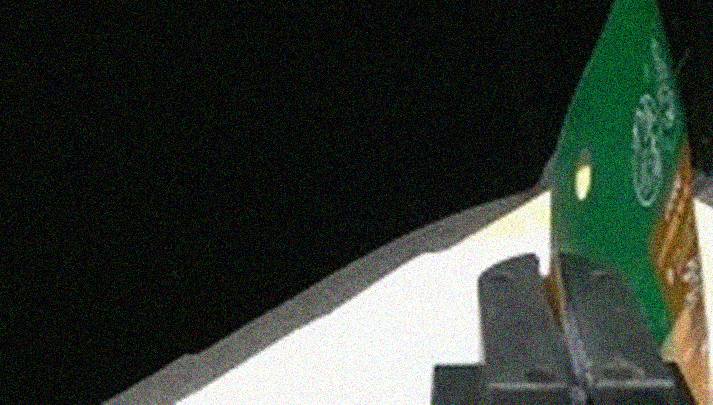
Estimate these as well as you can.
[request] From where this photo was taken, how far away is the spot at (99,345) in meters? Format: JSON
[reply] {"answer_m": 1.37}
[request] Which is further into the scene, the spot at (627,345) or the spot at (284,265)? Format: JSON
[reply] {"answer": "spot at (284,265)"}
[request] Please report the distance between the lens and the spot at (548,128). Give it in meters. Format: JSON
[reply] {"answer_m": 1.60}
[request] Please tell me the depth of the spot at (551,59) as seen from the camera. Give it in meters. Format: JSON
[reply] {"answer_m": 1.53}
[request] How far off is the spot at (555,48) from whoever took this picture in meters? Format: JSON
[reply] {"answer_m": 1.52}
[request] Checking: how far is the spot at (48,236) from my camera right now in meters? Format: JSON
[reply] {"answer_m": 1.25}
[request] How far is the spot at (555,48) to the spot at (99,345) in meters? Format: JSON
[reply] {"answer_m": 0.99}
